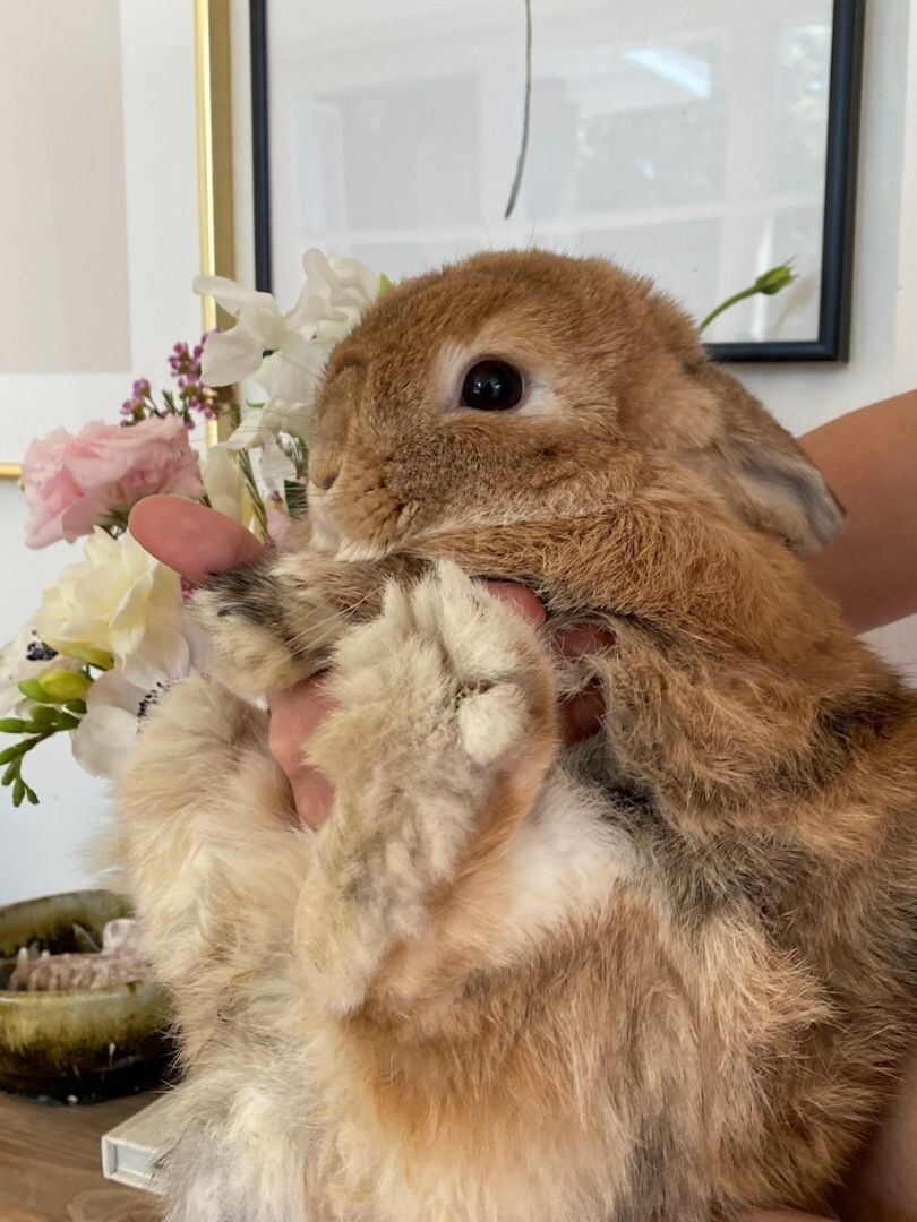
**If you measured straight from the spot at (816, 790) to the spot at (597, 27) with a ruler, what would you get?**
Around 38.2 cm

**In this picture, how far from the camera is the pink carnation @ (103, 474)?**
Around 45.5 cm

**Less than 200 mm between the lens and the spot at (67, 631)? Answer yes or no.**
No

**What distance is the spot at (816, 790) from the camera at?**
Around 32.3 cm

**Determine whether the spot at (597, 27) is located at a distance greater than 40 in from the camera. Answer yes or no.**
No

